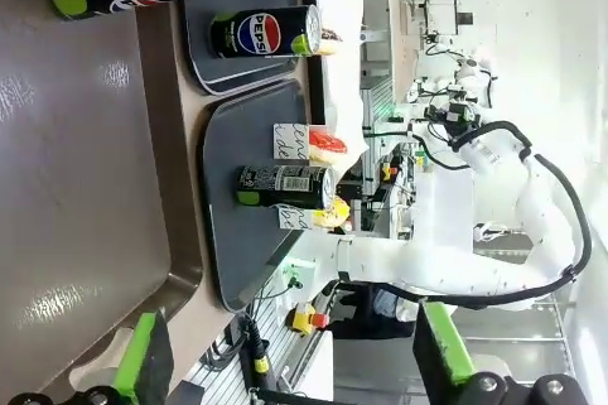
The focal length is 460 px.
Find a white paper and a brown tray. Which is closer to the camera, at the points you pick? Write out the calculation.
White paper: pixel (290, 136), depth ≈ 65.7 cm
Brown tray: pixel (29, 134), depth ≈ 27.1 cm
Depths: 27.1 < 65.7
Answer: brown tray
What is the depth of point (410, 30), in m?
3.24
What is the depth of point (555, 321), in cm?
389.4
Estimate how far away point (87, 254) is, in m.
0.33
